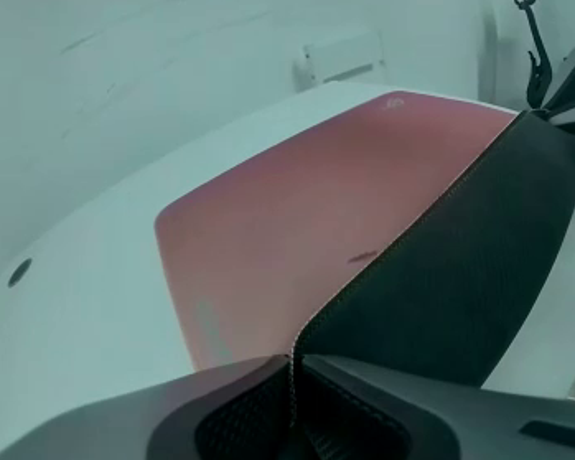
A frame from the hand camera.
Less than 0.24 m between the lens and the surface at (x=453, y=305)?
Yes.
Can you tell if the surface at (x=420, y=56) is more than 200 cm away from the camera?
No.
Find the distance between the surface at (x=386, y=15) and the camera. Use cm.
75.9
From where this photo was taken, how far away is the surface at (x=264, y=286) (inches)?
6.4
